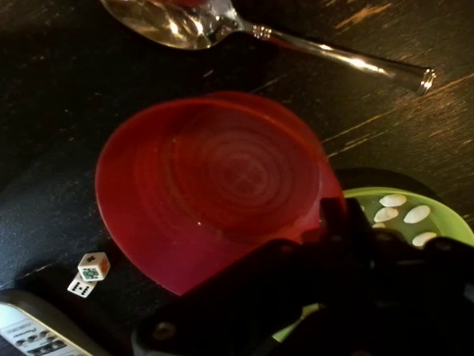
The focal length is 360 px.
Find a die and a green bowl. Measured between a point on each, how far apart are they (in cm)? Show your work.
Die: at (94, 266), depth ≈ 27.7 cm
Green bowl: at (445, 223), depth ≈ 27.9 cm
Offset in the image plane ≈ 27.1 cm
Depth offset = 27.9 - 27.7 = 0.2 cm
Total distance = √(offset in the image plane² + depth offset²) = √(27.1² + 0.2²) = 27.1 cm
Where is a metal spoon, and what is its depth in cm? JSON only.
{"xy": [184, 23], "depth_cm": 19.5}
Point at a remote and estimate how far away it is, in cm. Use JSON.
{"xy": [34, 327], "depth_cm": 29.8}
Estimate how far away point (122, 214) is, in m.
0.189
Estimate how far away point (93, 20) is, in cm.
20.4
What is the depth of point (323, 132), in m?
0.245
